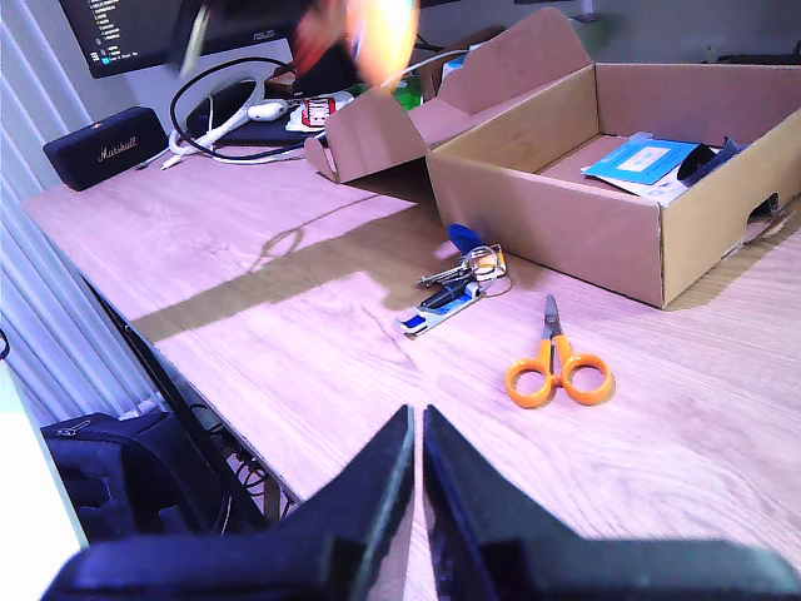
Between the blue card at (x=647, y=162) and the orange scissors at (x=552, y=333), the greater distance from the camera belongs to the blue card.
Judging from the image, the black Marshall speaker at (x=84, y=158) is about 17.2 cm long.
